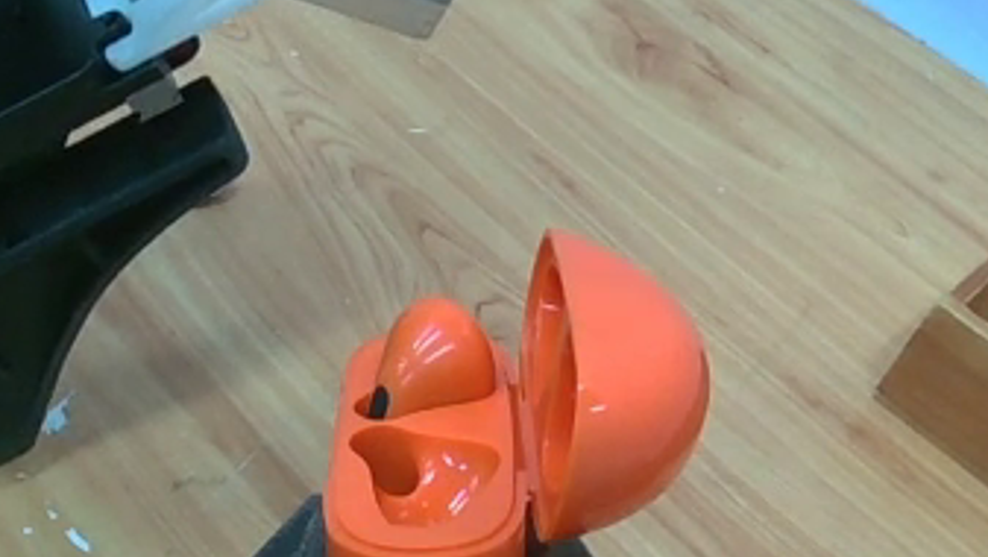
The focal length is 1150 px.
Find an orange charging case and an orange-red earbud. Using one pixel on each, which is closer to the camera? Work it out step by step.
Orange charging case: pixel (581, 432), depth ≈ 10.5 cm
Orange-red earbud: pixel (438, 356), depth ≈ 12.9 cm
Comparison: 10.5 < 12.9
Answer: orange charging case
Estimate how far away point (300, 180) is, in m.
0.414
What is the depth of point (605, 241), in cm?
42.8
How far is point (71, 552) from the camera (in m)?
0.297
